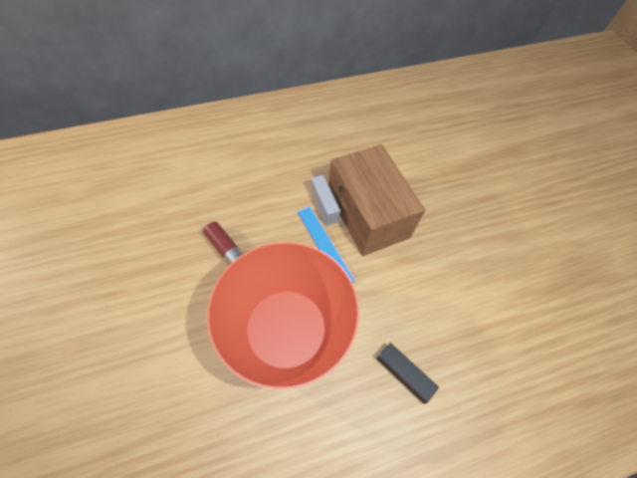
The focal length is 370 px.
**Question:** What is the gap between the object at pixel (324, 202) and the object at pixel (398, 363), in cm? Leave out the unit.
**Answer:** 15.5

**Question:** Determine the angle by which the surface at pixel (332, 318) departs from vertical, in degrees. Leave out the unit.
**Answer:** 28

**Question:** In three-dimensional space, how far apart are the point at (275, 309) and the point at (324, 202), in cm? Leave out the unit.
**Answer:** 13.5

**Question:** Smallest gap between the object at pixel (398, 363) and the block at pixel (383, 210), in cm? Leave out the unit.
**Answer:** 10.4

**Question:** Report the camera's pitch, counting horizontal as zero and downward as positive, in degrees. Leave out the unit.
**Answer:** 61

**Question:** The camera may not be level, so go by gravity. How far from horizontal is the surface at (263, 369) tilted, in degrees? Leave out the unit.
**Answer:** 63

